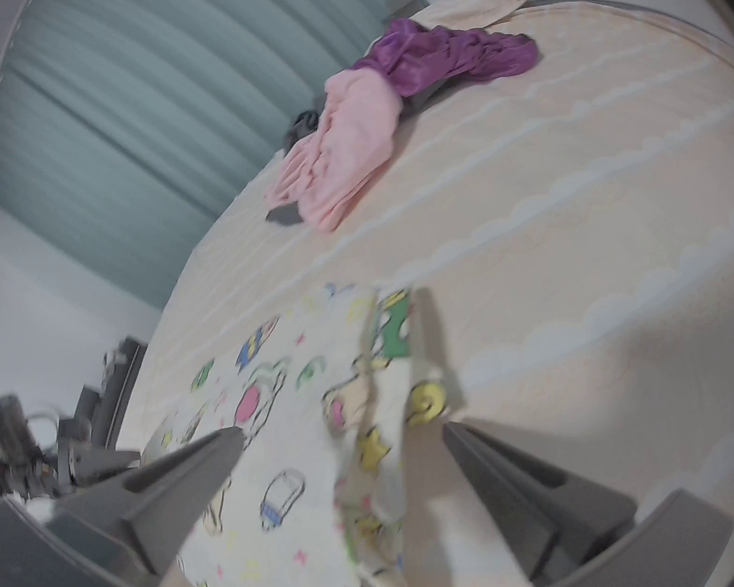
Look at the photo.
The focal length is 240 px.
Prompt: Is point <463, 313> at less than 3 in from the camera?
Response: nope

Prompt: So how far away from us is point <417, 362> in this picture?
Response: 4.5 in

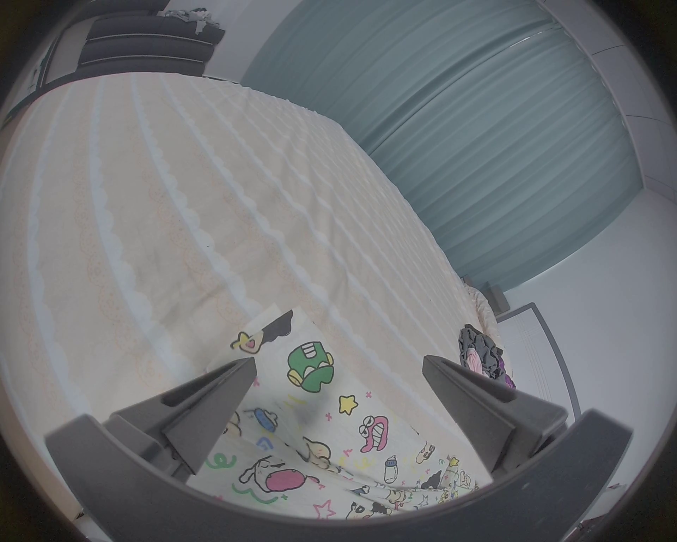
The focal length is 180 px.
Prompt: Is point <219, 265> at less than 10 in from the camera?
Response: yep

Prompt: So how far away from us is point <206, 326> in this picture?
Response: 4.7 in

